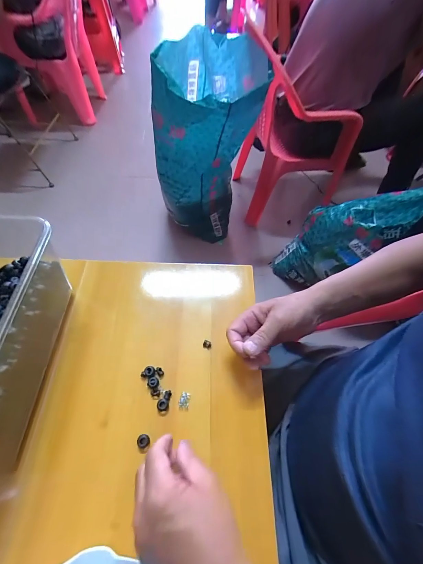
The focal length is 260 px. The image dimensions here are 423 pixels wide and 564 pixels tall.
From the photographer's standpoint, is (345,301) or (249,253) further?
(249,253)

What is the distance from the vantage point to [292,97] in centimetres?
81.4

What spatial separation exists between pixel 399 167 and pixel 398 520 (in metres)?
1.23

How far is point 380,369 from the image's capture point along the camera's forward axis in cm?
29.3

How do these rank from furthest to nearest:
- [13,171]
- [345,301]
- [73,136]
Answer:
[73,136] → [13,171] → [345,301]

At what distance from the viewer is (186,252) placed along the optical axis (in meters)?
1.22

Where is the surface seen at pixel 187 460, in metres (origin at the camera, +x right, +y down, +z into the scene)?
(-0.025, 0.186, 0.271)

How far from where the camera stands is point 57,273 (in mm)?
368

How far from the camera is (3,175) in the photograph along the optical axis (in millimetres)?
1237

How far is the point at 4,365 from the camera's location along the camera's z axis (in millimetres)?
279

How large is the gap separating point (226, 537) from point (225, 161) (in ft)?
2.94

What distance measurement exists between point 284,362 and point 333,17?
0.91 metres

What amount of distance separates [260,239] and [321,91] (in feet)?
1.83

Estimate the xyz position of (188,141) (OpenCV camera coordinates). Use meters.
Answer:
(-0.067, -0.406, 0.749)

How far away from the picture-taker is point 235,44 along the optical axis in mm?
768

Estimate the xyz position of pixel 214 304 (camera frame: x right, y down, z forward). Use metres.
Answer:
(0.005, 0.042, 0.479)

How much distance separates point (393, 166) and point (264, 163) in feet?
1.73

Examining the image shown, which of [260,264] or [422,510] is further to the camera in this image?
[260,264]

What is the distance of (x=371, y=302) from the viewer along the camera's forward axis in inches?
15.00

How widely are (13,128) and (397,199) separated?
6.425 ft

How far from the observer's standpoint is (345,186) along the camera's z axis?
132.6 cm

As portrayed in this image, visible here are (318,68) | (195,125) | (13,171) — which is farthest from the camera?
(13,171)

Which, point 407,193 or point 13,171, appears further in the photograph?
point 13,171
